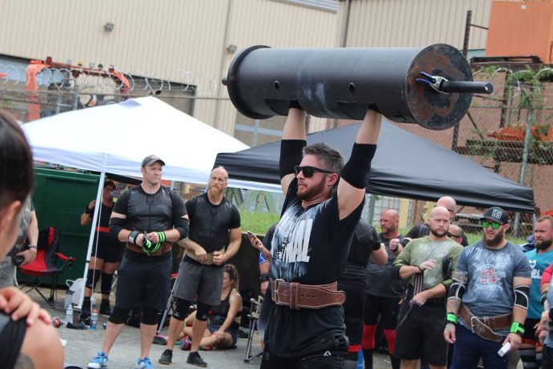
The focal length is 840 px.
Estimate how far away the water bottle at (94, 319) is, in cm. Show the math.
Edges: (95, 309), (93, 329)
Physical size: about 26.7 cm
Size in the image = sqrt((95 - 93)^2 + (329 - 309)^2) = 20 px
Distance from the camera = focal length * physical size / size in the image = 840 * 26.7 / 20 = 1121.4 cm
